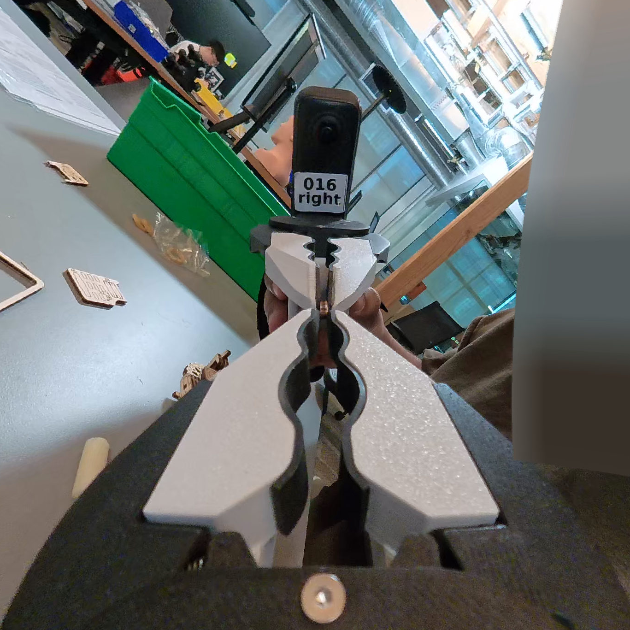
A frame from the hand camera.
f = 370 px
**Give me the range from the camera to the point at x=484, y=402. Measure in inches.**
Approx. 11.2 inches.

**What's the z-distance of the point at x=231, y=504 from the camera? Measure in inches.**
Approx. 2.5 inches.

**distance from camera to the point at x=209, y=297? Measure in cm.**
Approx. 40.4 centimetres.

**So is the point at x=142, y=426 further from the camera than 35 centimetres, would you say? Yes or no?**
No.

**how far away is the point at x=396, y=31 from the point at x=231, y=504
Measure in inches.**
Approx. 221.9 inches.

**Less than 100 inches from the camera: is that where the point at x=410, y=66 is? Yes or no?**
No.

